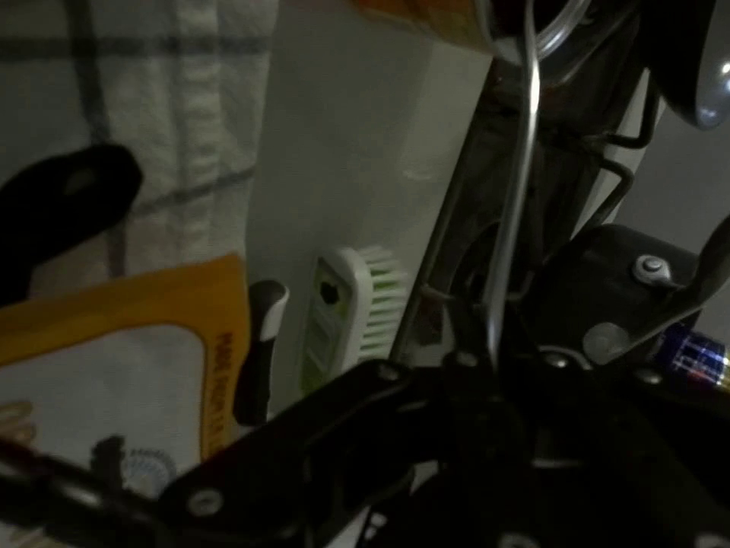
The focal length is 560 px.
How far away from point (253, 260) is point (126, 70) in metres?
0.110

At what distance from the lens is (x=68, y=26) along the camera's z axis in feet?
0.345

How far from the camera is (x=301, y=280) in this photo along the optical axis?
0.815 ft

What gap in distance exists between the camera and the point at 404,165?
0.270 meters

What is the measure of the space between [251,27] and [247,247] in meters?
0.099

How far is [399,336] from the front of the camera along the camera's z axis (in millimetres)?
338

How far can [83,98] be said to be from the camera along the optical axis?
114mm

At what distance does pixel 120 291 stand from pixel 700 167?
0.519m

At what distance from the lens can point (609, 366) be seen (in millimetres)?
320

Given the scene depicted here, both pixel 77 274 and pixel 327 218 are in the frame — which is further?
pixel 327 218

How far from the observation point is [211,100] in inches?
5.17

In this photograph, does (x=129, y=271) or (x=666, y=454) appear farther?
(x=129, y=271)

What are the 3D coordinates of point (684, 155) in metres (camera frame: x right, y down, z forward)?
(0.289, -0.107, 0.499)

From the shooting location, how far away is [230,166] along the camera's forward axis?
14.8 cm

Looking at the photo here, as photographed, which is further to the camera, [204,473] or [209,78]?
[209,78]

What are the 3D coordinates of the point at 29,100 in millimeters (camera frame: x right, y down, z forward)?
(-64, -33, 107)

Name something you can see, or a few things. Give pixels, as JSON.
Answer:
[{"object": "orange-edged bag", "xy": [223, 364]}, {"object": "spoon", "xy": [520, 168]}]

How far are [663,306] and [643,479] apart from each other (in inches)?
10.03
